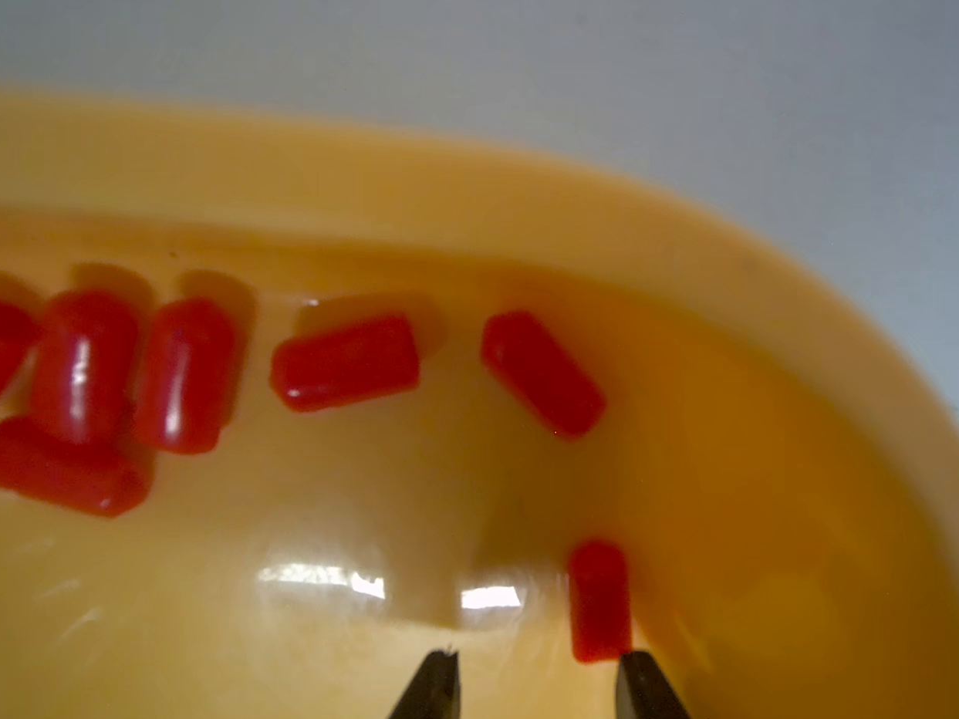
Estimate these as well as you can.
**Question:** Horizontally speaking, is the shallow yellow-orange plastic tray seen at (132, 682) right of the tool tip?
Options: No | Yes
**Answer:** No

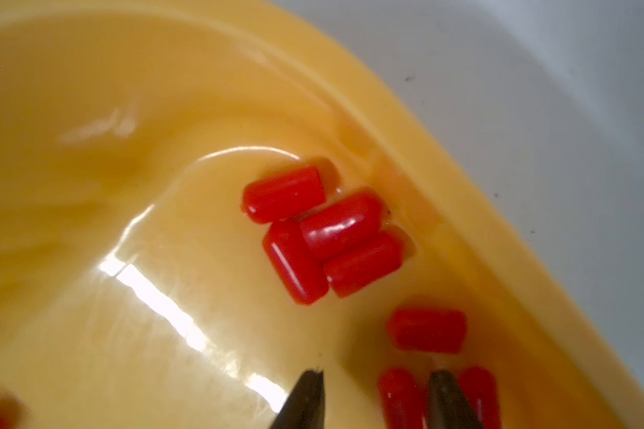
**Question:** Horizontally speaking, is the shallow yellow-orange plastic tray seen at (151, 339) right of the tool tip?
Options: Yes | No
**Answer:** No

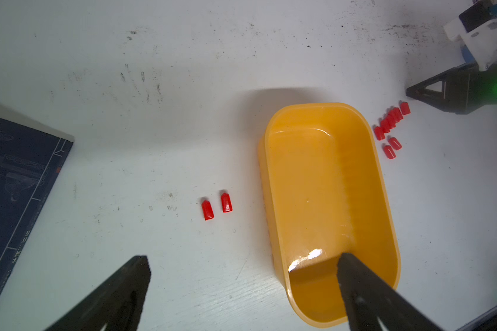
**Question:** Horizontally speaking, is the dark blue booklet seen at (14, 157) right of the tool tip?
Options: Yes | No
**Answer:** No

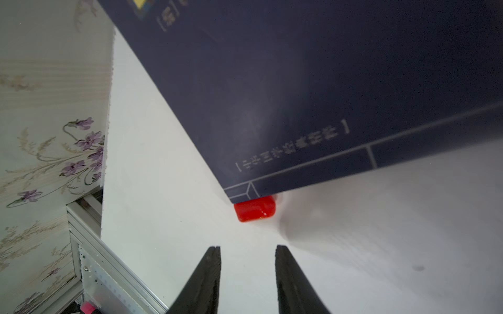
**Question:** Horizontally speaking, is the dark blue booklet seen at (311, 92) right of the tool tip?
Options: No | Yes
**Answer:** Yes

